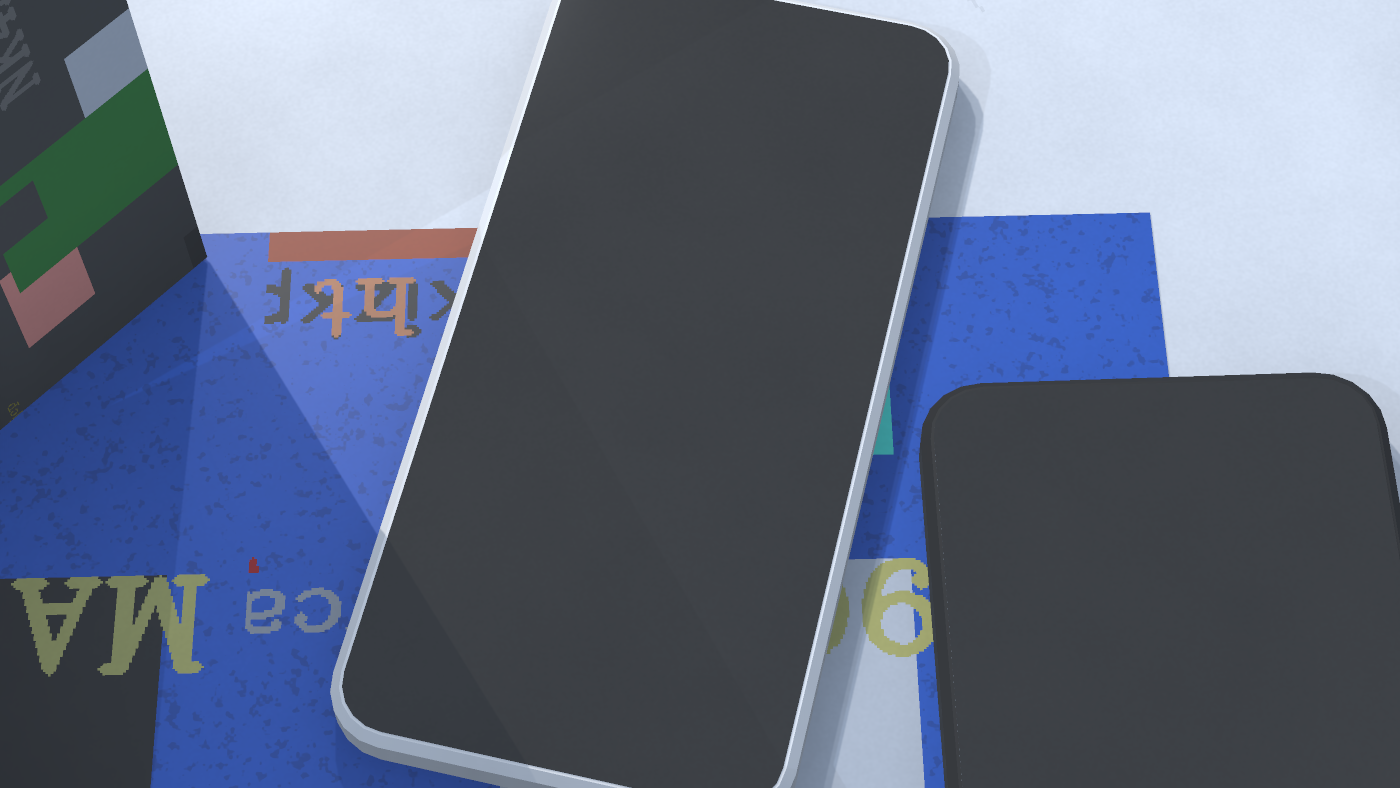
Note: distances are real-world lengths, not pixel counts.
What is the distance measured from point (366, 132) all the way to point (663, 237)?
0.195ft

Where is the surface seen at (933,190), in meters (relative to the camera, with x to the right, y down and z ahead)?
(0.040, -0.034, 0.471)

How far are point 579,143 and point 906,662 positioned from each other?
0.349 feet

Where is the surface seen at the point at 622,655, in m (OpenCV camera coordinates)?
(-0.012, 0.040, 0.427)

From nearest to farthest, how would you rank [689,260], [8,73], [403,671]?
[8,73] → [403,671] → [689,260]

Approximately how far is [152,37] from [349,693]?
137 mm

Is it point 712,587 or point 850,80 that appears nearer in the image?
point 712,587

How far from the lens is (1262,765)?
0.418 m

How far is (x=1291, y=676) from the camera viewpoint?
0.425 metres

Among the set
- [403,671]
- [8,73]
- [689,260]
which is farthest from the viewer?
[689,260]

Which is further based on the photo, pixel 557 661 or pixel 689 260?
pixel 689 260

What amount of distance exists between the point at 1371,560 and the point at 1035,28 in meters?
0.118

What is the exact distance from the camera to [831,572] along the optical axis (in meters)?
0.434

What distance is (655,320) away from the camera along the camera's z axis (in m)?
0.456

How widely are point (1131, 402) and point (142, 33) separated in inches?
7.36

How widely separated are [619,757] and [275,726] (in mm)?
55

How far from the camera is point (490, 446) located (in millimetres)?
445

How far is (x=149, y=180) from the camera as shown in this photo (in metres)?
0.443

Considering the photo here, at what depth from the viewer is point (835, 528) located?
438 mm

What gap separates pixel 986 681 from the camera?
1.394 feet

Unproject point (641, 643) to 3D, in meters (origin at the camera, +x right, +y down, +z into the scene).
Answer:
(-0.009, 0.038, 0.428)

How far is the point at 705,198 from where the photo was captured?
0.467 m
